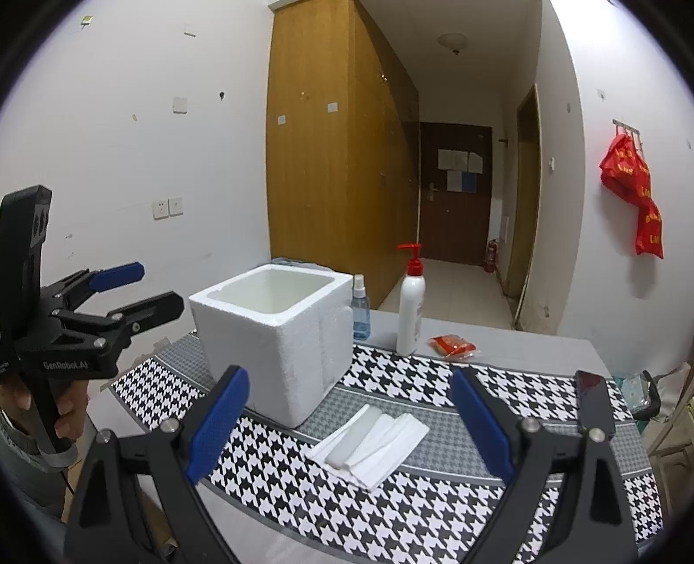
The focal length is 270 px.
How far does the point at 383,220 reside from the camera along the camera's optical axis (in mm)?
2188

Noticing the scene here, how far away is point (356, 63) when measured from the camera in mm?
1276

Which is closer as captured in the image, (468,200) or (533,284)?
(533,284)

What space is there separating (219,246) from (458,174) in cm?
330.1

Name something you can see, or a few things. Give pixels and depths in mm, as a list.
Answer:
- red packet (452,346): 455 mm
- small spray bottle (361,310): 517 mm
- folded white cloths (371,444): 279 mm
- black-and-white checked mat (524,391): 347 mm
- pump bottle (411,312): 440 mm

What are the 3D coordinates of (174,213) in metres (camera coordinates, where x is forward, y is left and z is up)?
(1.071, 0.831, 0.338)

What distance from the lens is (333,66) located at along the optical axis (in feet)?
4.027

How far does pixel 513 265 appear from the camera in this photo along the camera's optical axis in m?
2.456

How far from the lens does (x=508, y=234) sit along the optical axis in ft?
8.920

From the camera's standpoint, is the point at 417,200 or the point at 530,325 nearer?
the point at 530,325

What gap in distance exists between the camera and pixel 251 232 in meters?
1.627

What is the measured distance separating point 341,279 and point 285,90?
1.640 m

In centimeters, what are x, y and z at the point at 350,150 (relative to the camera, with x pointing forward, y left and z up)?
(141.4, -1.6, 75.8)

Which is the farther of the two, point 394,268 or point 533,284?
point 394,268

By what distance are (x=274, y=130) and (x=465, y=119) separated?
2938mm

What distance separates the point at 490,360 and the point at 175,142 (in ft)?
4.825

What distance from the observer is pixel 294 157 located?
60.23 inches

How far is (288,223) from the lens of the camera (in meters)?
1.705
